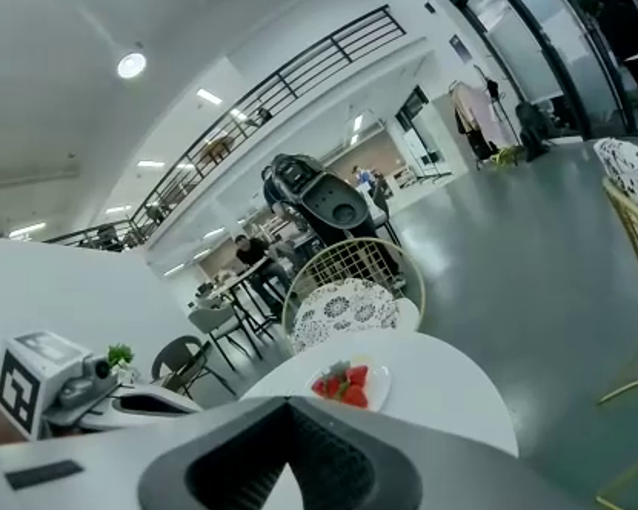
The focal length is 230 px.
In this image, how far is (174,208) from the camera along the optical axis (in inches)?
185.83

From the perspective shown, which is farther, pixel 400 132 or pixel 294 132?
pixel 400 132

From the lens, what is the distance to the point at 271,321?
2.942 meters

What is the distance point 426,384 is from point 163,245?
6.171 metres

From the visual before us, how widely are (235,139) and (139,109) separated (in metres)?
2.084

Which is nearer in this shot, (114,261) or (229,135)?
(114,261)

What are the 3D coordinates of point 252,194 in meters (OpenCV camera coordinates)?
(-1.365, -1.300, 4.753)

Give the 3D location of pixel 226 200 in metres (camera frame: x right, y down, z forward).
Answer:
(-1.950, -1.210, 4.752)

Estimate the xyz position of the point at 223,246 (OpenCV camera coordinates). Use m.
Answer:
(-2.214, -0.233, 5.171)

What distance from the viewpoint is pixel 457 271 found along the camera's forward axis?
180.6cm

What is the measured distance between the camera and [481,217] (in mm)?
2334

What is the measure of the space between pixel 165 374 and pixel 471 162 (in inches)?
221.69

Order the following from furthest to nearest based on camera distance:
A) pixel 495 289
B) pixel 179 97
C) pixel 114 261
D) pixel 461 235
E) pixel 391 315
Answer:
pixel 179 97
pixel 114 261
pixel 461 235
pixel 495 289
pixel 391 315

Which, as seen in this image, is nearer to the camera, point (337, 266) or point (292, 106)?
point (337, 266)

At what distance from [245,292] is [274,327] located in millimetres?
821

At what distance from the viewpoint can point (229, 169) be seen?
443.0 cm

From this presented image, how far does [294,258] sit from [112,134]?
15.906 ft

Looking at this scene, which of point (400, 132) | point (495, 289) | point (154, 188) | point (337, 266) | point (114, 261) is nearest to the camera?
point (337, 266)

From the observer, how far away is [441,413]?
0.662 ft

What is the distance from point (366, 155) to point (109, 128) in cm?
578.9

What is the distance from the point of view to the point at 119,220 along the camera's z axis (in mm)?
4992

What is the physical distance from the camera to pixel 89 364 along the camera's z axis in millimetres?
135

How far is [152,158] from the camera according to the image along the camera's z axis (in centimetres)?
446.0
